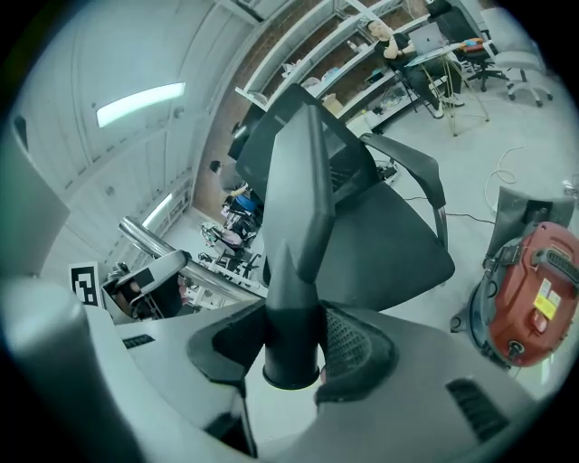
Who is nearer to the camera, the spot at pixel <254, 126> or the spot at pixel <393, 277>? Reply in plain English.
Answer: The spot at pixel <393, 277> sits closer.
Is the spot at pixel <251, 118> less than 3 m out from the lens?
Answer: Yes.
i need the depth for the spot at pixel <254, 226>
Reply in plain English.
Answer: 2.65 m.
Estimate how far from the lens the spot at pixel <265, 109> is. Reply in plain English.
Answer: 1.60 m or so.
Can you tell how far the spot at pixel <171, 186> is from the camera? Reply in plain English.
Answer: 2.99 m or so.
